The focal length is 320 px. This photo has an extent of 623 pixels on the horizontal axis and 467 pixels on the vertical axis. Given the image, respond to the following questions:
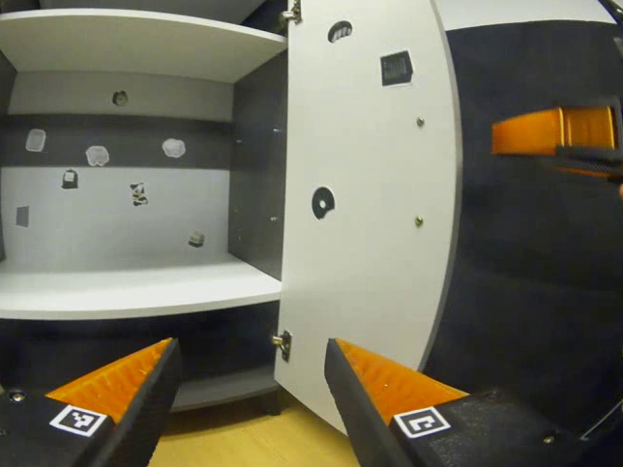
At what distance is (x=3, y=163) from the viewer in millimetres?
349

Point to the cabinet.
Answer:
[122, 293]

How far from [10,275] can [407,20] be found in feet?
2.19

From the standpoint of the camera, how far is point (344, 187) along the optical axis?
0.33m

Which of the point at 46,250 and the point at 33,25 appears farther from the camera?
the point at 46,250

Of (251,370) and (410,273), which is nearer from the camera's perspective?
(410,273)

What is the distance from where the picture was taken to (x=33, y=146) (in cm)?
38.4

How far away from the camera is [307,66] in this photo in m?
0.36

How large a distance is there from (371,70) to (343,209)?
17.2 cm

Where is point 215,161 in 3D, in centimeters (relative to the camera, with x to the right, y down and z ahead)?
(-19.9, -17.0, 60.8)

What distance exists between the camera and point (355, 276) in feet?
1.06

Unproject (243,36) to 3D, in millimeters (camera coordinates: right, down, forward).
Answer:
(-89, -334, 366)

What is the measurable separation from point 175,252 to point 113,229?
14.2 centimetres

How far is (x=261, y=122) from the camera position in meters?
0.49

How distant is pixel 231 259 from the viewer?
1.961ft

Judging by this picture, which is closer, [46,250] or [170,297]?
[170,297]

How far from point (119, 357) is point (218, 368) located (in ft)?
0.62

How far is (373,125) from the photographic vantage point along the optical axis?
0.29 m
